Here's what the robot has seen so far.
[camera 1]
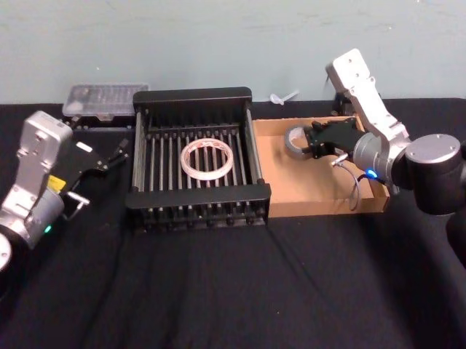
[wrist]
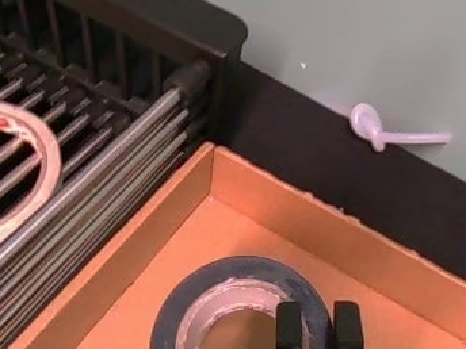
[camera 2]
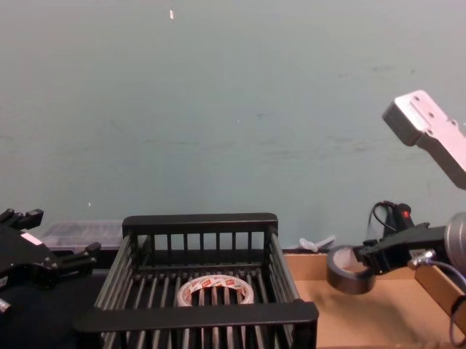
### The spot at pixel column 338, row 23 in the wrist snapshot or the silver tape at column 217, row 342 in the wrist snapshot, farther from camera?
The spot at pixel column 338, row 23 in the wrist snapshot, I'd say.

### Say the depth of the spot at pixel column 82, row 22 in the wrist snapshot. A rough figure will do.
0.28 metres or so.

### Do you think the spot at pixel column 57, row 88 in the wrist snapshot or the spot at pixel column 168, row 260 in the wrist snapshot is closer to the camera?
I'd say the spot at pixel column 168, row 260 in the wrist snapshot.

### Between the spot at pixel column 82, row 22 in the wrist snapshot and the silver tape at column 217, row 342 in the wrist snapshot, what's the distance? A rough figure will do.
approx 0.18 metres

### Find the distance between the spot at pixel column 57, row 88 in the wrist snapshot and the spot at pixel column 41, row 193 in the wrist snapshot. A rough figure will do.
About 0.08 metres apart.

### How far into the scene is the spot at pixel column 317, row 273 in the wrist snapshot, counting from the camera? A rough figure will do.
The camera is 0.28 metres from the spot at pixel column 317, row 273 in the wrist snapshot.

